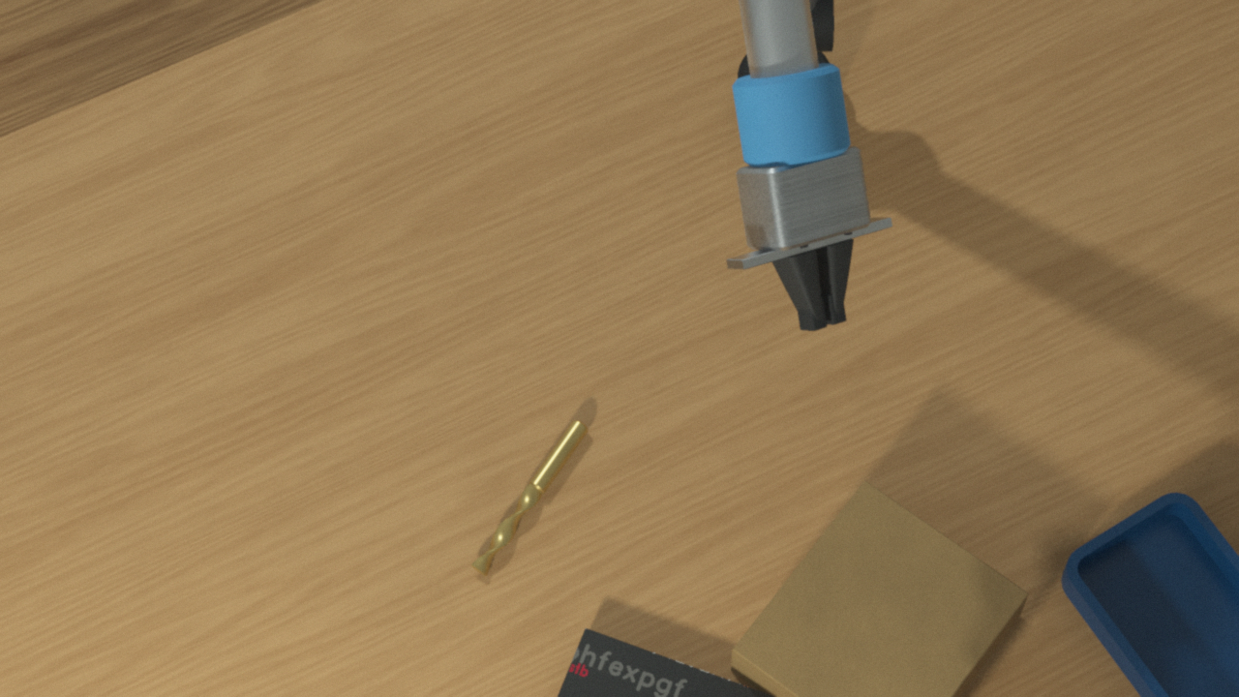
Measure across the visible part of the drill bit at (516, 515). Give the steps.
Physical span ≈ 12.3 cm
Edges: (478, 570), (582, 423)
Apparent span = √((582 - 478)² + (570 - 423)²) = 180 px
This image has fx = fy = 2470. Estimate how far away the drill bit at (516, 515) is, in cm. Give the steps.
Depth = focal length · physical span / apparent span = 2470 · 12.3 / 180 = 168.8 cm
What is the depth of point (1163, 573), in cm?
162.5
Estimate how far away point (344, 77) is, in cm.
180.0
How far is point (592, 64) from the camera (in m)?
1.800
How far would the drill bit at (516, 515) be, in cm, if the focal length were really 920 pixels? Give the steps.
Depth = focal length · physical span / apparent span = 920 · 12.3 / 180 = 62.9 cm
